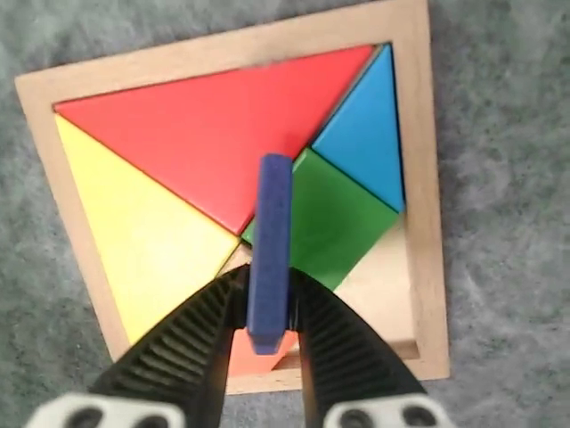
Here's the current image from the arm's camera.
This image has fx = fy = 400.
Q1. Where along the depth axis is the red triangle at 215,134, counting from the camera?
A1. The red triangle at 215,134 sits about 12 cm away.

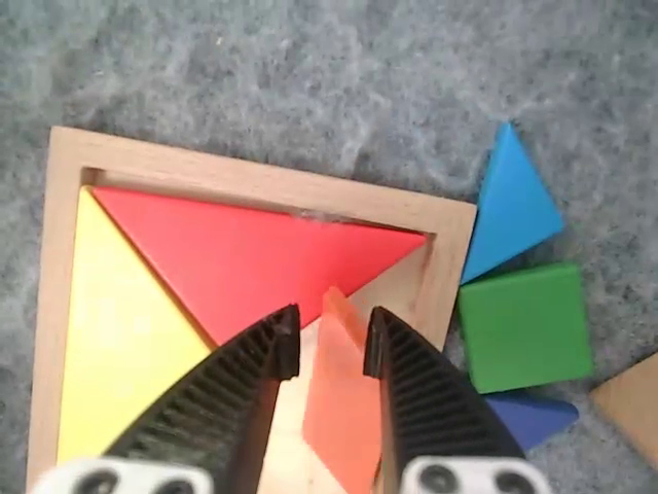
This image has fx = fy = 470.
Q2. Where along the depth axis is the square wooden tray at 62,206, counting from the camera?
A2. The square wooden tray at 62,206 sits about 14 cm away.

